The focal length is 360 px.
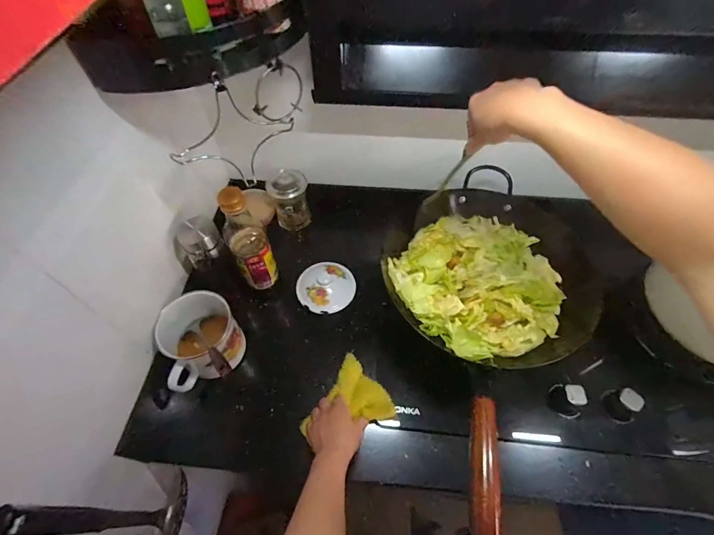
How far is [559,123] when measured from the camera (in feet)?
1.07

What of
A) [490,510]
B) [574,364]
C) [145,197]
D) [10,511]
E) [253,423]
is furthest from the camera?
[253,423]

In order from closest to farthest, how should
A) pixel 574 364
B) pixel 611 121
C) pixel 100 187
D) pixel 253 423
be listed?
1. pixel 611 121
2. pixel 100 187
3. pixel 574 364
4. pixel 253 423

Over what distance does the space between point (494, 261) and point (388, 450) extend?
1.260 feet

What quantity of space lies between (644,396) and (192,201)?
0.80 m

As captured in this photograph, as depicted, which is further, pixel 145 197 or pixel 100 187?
pixel 145 197

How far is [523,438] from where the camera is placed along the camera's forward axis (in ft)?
2.04

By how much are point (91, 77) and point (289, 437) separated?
26.99 inches

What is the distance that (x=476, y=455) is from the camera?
1.398 ft

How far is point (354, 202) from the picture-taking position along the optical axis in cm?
83.8

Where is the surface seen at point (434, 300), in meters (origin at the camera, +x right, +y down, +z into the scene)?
(0.133, 0.056, 0.619)

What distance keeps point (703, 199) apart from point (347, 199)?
64.3cm

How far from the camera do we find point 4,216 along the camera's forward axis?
35.4 cm

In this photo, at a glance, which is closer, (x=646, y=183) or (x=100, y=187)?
(x=646, y=183)

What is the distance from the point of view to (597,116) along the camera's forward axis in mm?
313

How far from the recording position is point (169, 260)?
2.064ft

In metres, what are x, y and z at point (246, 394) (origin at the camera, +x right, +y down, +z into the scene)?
(-0.221, 0.253, 0.721)

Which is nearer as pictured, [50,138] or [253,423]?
[50,138]

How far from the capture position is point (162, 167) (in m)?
0.58

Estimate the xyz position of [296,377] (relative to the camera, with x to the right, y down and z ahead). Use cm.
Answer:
(-13.2, 24.1, 79.2)

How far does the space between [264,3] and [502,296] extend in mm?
556

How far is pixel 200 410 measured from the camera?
2.132ft

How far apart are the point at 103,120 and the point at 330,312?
47.3cm
